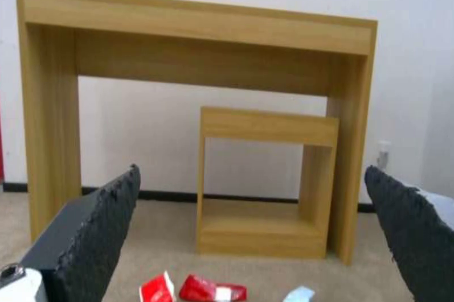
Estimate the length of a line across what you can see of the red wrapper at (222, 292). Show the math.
True span ≈ 21.0 cm
Edge pixels: (182, 286), (246, 297)
Span in pixels = √((246 − 182)² + (297 − 286)²) = 65 px
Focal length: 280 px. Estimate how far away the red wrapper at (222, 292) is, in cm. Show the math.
Depth = focal length × true span ÷ span in pixels = 280 × 21.0 ÷ 65 = 90.5 cm
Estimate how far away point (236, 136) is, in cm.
110.6
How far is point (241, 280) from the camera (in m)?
1.03
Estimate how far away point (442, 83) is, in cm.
172.0
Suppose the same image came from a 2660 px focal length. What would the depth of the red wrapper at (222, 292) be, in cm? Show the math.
Depth = focal length × true span ÷ span in pixels = 2660 × 21.0 ÷ 65 = 859.4 cm
